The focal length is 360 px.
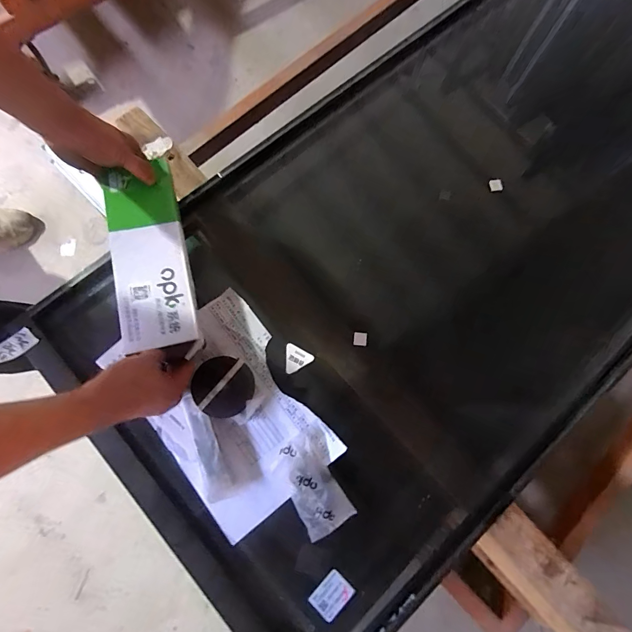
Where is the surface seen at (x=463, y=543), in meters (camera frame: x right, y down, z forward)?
(0.195, 0.302, 0.470)

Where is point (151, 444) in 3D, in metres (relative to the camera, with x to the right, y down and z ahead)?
(-0.238, 0.187, 0.516)

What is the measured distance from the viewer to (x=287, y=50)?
1.225 metres

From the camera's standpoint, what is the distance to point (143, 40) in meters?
1.168

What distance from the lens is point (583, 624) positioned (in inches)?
19.62

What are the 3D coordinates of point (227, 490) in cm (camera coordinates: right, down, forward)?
(-11.6, 23.0, 46.8)

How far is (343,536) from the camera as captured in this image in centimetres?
70.8

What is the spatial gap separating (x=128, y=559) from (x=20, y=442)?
716 mm

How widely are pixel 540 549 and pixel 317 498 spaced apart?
13.26 inches

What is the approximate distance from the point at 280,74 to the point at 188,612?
59.06 inches

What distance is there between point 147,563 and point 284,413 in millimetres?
629

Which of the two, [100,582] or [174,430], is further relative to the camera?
[100,582]

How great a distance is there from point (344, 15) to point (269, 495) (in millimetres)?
1585

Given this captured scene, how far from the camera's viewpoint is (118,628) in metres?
0.790

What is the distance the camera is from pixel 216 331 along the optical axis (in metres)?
0.544

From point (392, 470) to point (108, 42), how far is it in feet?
4.942

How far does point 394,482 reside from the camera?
2.462 ft

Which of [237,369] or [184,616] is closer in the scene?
[237,369]

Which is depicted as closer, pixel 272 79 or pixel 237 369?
pixel 237 369

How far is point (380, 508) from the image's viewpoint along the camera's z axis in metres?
0.730

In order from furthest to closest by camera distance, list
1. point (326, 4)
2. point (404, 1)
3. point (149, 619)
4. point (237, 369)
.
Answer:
1. point (326, 4)
2. point (404, 1)
3. point (149, 619)
4. point (237, 369)

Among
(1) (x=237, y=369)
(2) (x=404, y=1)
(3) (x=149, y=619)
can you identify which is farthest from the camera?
(2) (x=404, y=1)

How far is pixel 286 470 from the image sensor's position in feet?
1.593
